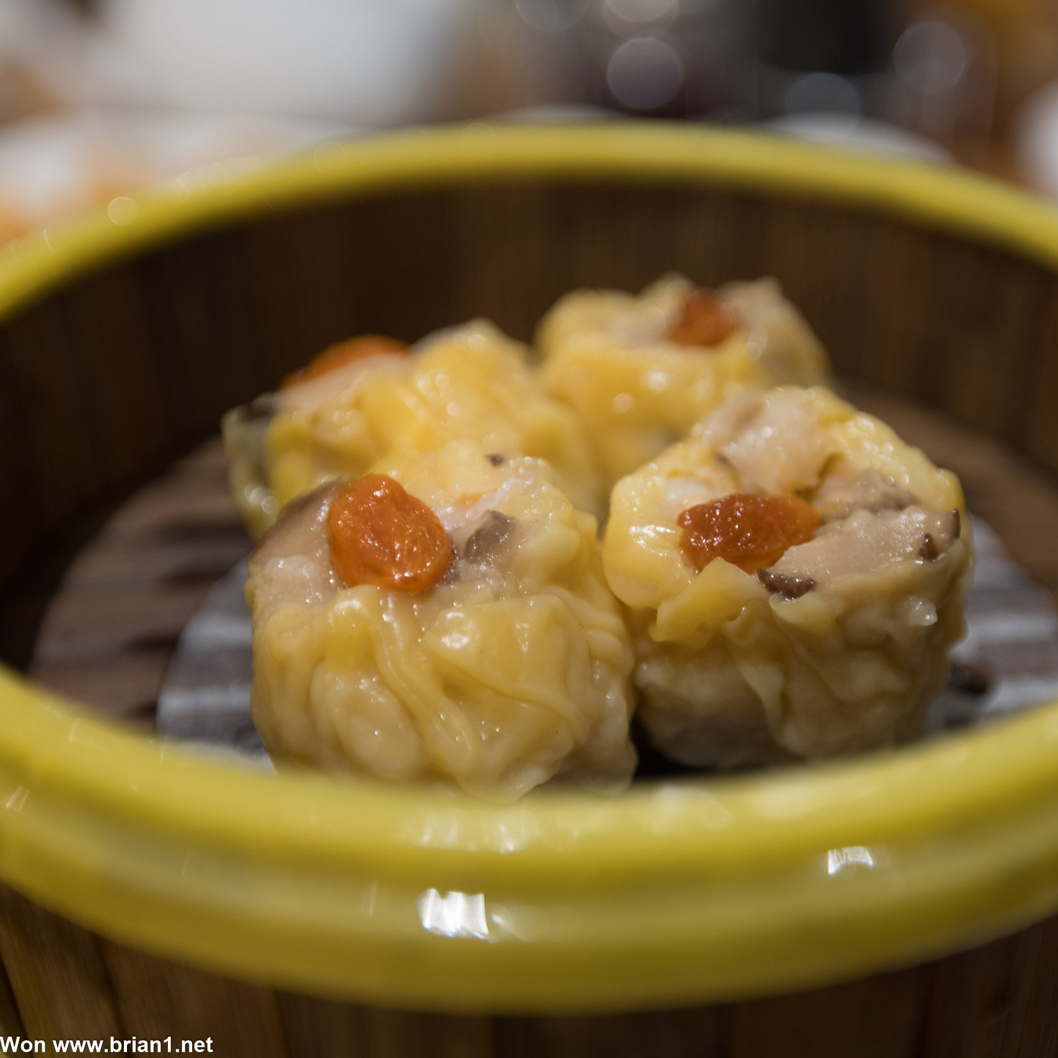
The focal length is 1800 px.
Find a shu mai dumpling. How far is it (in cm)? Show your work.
Pixel: (441, 629)
Edge pixels: (251, 572), (629, 686)
Apparent span = √((629 - 251)² + (686 - 572)²) = 395 px
Real span ≈ 4.6 cm
Distance = focal length · real span / apparent span = 1800 · 4.6 / 395 = 21.0 cm
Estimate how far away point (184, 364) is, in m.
0.283
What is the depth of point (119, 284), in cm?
27.0
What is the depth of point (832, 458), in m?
0.232
